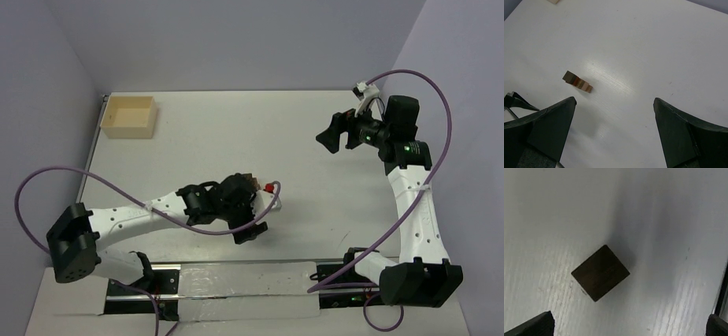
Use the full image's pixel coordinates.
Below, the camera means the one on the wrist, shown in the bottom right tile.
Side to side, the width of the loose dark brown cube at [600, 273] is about 3.5 cm.
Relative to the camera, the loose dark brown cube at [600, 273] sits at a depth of 22.4 cm.
